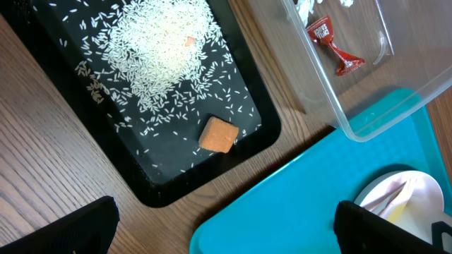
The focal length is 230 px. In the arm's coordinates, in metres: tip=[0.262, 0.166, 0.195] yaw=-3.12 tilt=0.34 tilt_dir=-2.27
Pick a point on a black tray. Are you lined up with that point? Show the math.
Black tray: at (164, 172)
Going straight down, the gripper lands at: (189, 123)
Error right in the picture ≈ -0.033 m
Error up in the picture ≈ -0.063 m
Picture right, in the arm's axes = (cos(yaw), sin(yaw)) = (cos(-3.12), sin(-3.12)) = (-1.000, -0.022)
Picture up, in the arm's axes = (-sin(yaw), cos(yaw)) = (0.022, -1.000)
Move = error right × picture right + error up × picture up = -0.033 × (-1.000, -0.022) + (-0.063) × (0.022, -1.000) = (0.032, 0.064) m
Target = tip + move = (0.262, 0.166) + (0.032, 0.064) = (0.294, 0.230) m
Distance to move = √(0.032² + 0.064²) = 0.072 m
Lined up (within 0.02 m)? 0.072 ≥ 0.02, so no
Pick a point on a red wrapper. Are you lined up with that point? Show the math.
Red wrapper: at (320, 32)
Going straight down, the gripper lands at: (189, 123)
Error right in the picture ≈ 0.160 m
Error up in the picture ≈ 0.113 m
Picture right, in the arm's axes = (cos(yaw), sin(yaw)) = (cos(-3.12), sin(-3.12)) = (-1.000, -0.022)
Picture up, in the arm's axes = (-sin(yaw), cos(yaw)) = (0.022, -1.000)
Move = error right × picture right + error up × picture up = 0.160 × (-1.000, -0.022) + 0.113 × (0.022, -1.000) = (-0.158, -0.117) m
Target = tip + move = (0.262, 0.166) + (-0.158, -0.117) = (0.104, 0.049) m
Distance to move = √((-0.158)² + (-0.117)²) = 0.197 m
Lined up (within 0.02 m)? 0.197 ≥ 0.02, so no
